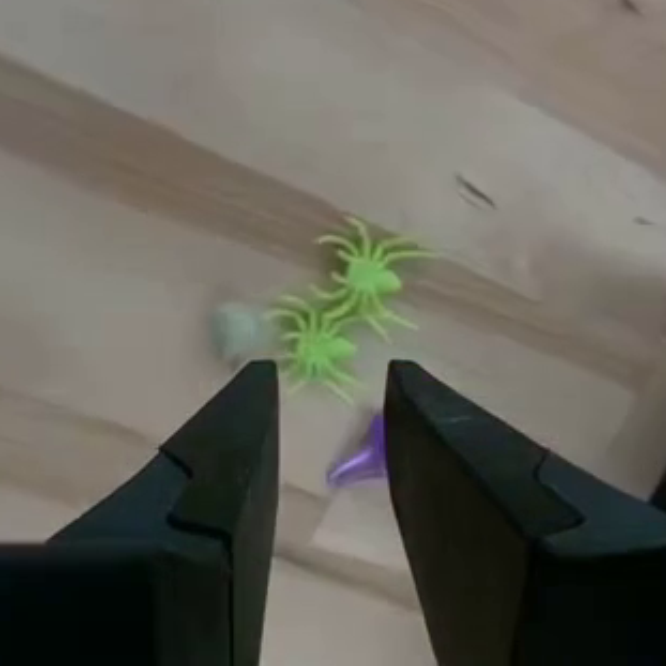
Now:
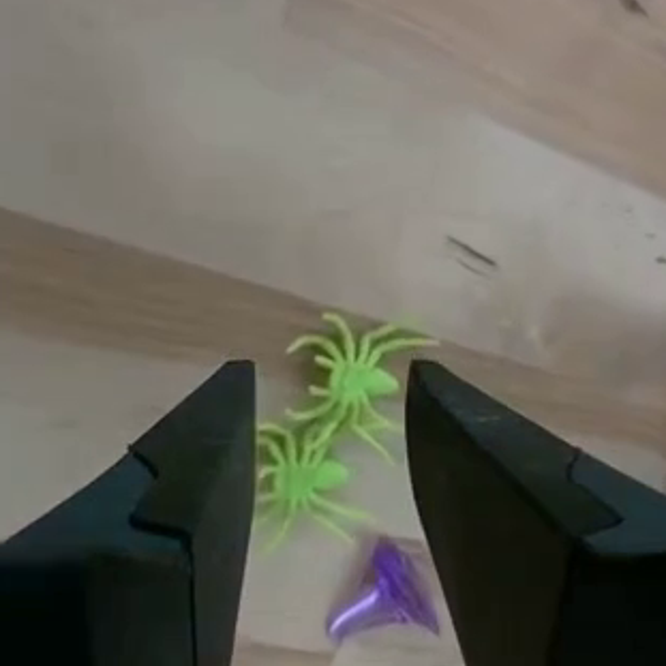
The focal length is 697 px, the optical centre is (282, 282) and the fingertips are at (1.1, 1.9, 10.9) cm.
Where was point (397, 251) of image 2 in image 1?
[414, 181]
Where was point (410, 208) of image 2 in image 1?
[428, 151]
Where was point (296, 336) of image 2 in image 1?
[321, 233]
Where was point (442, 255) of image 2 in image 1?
[449, 189]
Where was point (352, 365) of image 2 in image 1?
[366, 262]
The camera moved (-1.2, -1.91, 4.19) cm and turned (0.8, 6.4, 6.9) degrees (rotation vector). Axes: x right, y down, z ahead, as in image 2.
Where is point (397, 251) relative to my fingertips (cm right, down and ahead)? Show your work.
In image 1: (414, 181)
Lens distortion: small
Corrected for the turn = (414, 181) rotated by (-0.8, -6.4, -6.9) degrees = (322, 182)
Shift in x = 322 - 397 = -75 px
Pixels from centre = 322 - 282 = 40 px
Depth = (focal length * move right - pixels from centre * move ahead) / shift = (697 * (-1.2) - 40 * 4.19) / (-75) = (-836.4 - 167.6) / (-75) = -1004 / (-75) = 13.4 cm
Right of the camera = (x - centre x) * depth / focal length = (397 - 282) * 13.4 / 697 = 2.2 cm
Down from the camera = (y - centre y) * depth / focal length = (251 - 282) * 13.4 / 697 = -0.6 cm
Offset = (right, down, depth) - fingertips = (2.2, -0.6, 13.4) - (1.1, 1.9, 10.9) = (1.1, -2.5, 2.5) cm
Is that point where the fingertips would close? no
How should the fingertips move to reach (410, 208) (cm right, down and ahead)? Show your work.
In image 1: (428, 151)
Lens distortion: small
Corrected for the turn = (428, 151) rotated by (-0.8, -6.4, -6.9) degrees = (332, 151)
Shift in x = 332 - 410 = -78 px
Pixels from centre = 332 - 282 = 50 px
Depth = (focal length * move right - pixels from centre * move ahead) / shift = (697 * (-1.2) - 50 * 4.19) / (-78) = (-836.4 - 209.5) / (-78) = -1045.9 / (-78) = 13.4 cm
Right of the camera = (x - centre x) * depth / focal length = (410 - 282) * 13.4 / 697 = 2.5 cm
Down from the camera = (y - centre y) * depth / focal length = (208 - 282) * 13.4 / 697 = -1.4 cm
Offset = (right, down, depth) - fingertips = (2.5, -1.4, 13.4) - (1.1, 1.9, 10.9) = (1.4, -3.3, 2.5) cm
Is that point where the fingertips would close? no
